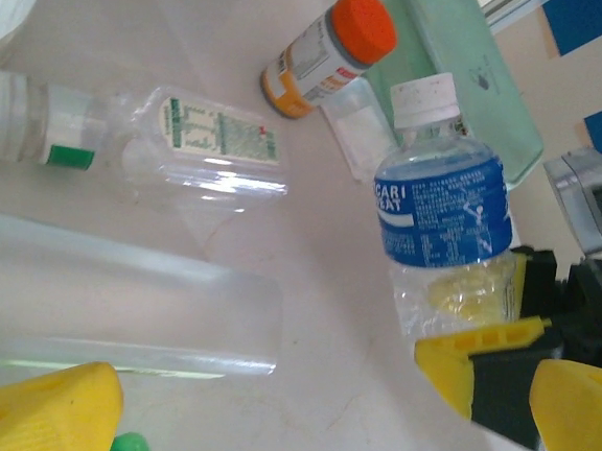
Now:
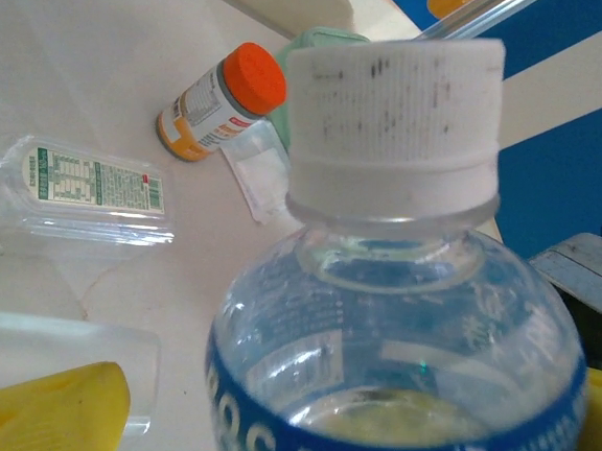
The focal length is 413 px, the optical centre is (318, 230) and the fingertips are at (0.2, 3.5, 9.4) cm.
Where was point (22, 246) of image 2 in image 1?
[154, 195]
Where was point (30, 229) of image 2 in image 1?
[166, 176]
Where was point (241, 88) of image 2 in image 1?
[352, 35]
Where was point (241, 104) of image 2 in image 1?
[351, 53]
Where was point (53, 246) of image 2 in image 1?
[181, 195]
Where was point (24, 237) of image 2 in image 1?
[158, 185]
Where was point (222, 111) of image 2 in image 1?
[329, 61]
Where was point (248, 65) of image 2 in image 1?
[359, 9]
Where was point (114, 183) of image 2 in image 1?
[236, 133]
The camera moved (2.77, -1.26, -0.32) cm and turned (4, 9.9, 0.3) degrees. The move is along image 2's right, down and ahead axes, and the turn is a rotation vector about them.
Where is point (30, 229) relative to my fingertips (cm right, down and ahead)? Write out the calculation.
In image 1: (166, 176)
Lens distortion: small
Without the rotation = (166, 176) rotated by (-4, -9.9, -0.3) degrees = (80, 203)
Shift in x = 80 − 30 = 50 px
Pixels from centre = 80 − 318 = -238 px
Depth = (focal length × move right − pixels from centre × move ahead) ÷ shift = (413 × 2.77 − (-238) × (-0.32)) ÷ 50 = (1144.01 − 76.16) ÷ 50 = 1067.85 ÷ 50 = 21.4 cm
Right of the camera ≈ -15.1 cm
Down from the camera ≈ 0.0 cm
From the fingertips = (right, down, depth) − fingertips = (-15.1, 0.0, 21.4) − (0.2, 3.5, 9.4) = (-15.3, -3.5, 12.0) cm
Between the fingers? no
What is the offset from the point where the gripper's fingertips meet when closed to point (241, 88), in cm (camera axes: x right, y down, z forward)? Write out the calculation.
In image 1: (352, 35)
Lens distortion: small
Without the rotation = (352, 35) rotated by (-4, -9.9, -0.3) degrees = (280, 69)
Shift in x = 280 − 241 = 39 px
Pixels from centre = 280 − 318 = -38 px
Depth = (focal length × move right − pixels from centre × move ahead) ÷ shift = (413 × 2.77 − (-38) × (-0.32)) ÷ 39 = (1144.01 − 12.16) ÷ 39 = 1131.85 ÷ 39 = 29.0 cm
Right of the camera = (x − centre x) × depth ÷ focal length = (241 − 318) × 29.0 ÷ 413 = -5.4 cm
Down from the camera = (y − centre y) × depth ÷ focal length = (88 − 230) × 29.0 ÷ 413 = -10.0 cm
From the fingertips = (right, down, depth) − fingertips = (-5.4, -10.0, 29.0) − (0.2, 3.5, 9.4) = (-5.6, -13.5, 19.6) cm
Between the fingers? no
